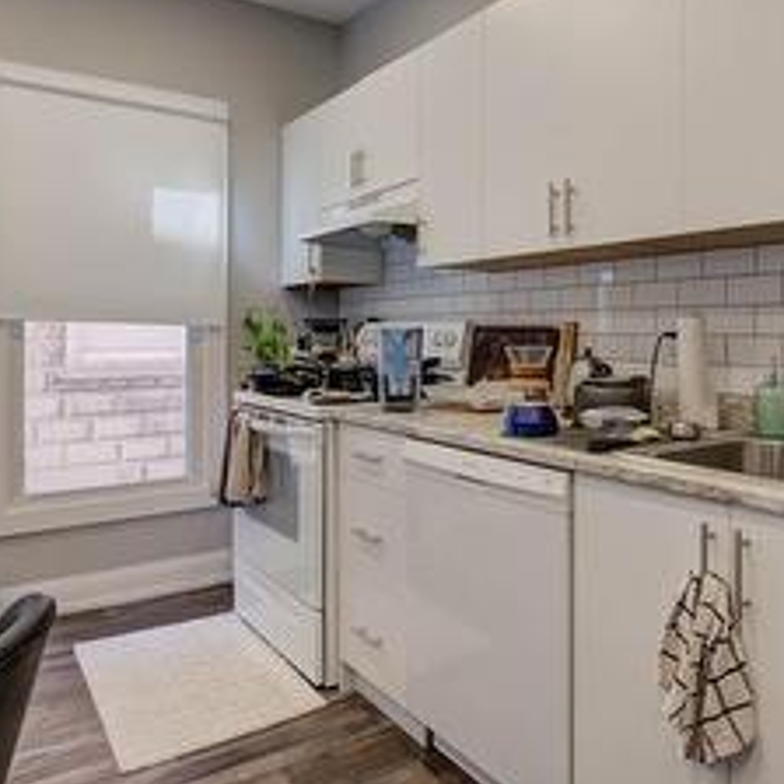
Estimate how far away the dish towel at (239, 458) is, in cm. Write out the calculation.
Endpoints: (239, 408), (235, 507)
Actual span ≈ 38.8 cm
Apparent span = √((239 − 235)² + (507 − 408)²) = 99 px
Focal length ≈ 760 px
Depth = focal length × actual span ÷ apparent span = 760 × 38.8 ÷ 99 = 297.9 cm
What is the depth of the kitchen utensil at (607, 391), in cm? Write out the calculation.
Endpoints: (574, 393), (650, 393)
Actual span ≈ 21.2 cm
Apparent span = 650 − 574 = 76 px
Depth = focal length × actual span ÷ apparent span = 760 × 21.2 ÷ 76 = 212.0 cm
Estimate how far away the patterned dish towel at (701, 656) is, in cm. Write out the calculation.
Endpoints: (690, 574), (726, 762)
Actual span ≈ 33.0 cm
Apparent span = √((726 − 690)² + (762 − 574)²) = 191 px
Depth = focal length × actual span ÷ apparent span = 760 × 33.0 ÷ 191 = 131.3 cm
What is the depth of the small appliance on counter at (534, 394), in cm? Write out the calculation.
Endpoints: (531, 344), (530, 438)
Actual span ≈ 33.3 cm
Apparent span = √((531 − 530)² + (438 − 344)²) = 94 px
Depth = focal length × actual span ÷ apparent span = 760 × 33.3 ÷ 94 = 269.2 cm
